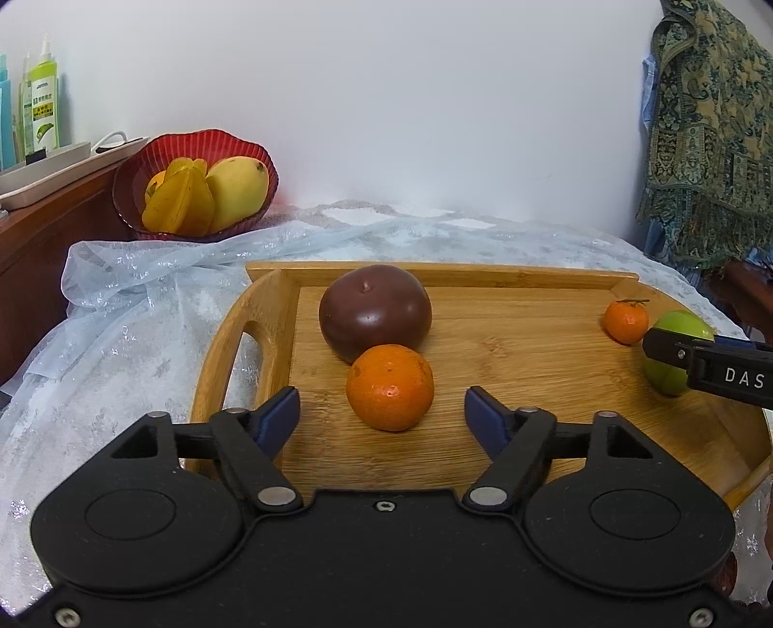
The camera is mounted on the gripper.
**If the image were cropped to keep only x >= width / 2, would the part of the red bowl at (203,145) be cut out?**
Yes

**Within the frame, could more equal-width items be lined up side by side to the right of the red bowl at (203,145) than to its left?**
Yes

